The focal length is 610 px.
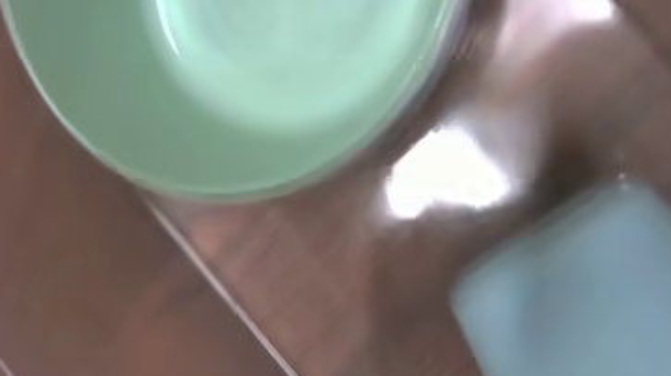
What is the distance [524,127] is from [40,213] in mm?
195

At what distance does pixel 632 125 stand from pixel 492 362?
0.083 meters

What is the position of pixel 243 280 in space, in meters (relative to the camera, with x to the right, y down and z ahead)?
(-0.034, 0.034, 0.223)

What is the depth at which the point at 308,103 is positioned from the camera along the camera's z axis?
0.179m

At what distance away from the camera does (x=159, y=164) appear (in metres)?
0.159

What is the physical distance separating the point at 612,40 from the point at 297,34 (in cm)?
9.0

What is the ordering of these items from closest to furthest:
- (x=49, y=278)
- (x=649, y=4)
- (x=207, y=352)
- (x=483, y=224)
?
(x=649, y=4), (x=483, y=224), (x=207, y=352), (x=49, y=278)

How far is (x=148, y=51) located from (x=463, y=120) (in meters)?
0.100

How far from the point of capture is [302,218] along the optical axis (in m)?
0.212

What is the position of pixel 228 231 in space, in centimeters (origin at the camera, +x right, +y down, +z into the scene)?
(-3.9, 1.6, 22.3)

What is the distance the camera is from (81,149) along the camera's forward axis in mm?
241

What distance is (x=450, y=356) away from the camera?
20.0cm

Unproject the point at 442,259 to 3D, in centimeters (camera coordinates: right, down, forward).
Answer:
(3.5, 2.4, 19.6)

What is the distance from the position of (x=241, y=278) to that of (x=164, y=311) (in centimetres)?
3.9

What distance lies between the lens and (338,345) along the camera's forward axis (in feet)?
0.701

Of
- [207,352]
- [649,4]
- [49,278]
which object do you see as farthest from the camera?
[49,278]

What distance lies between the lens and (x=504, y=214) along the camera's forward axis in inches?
7.37

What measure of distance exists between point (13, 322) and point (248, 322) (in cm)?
11.8

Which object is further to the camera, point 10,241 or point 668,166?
point 10,241

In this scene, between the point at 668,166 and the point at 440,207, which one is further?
the point at 440,207

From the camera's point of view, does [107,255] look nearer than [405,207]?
No

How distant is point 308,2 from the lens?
18.1 centimetres

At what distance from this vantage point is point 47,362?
0.264 meters
